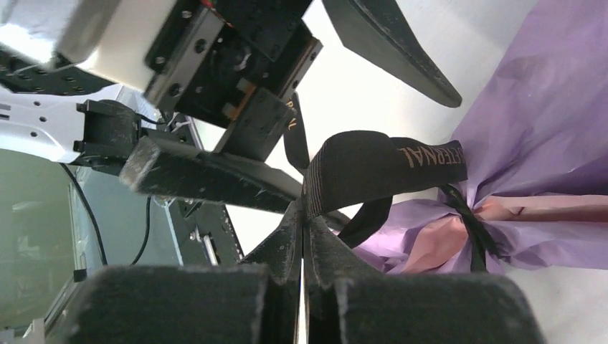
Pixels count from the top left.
(1) How far does the spot at pixel (545, 96) lie from the point of view of this shot? Answer in a sentence.
Solution: That's 7in.
(2) Depth estimate for the spot at pixel (273, 117), please. Answer in a sentence.
Solution: Its depth is about 7in.
(3) Based on this photo, what's the distance between the spot at pixel (273, 117) and the spot at pixel (583, 149)? Answer in a sentence.
Solution: It's about 7in.
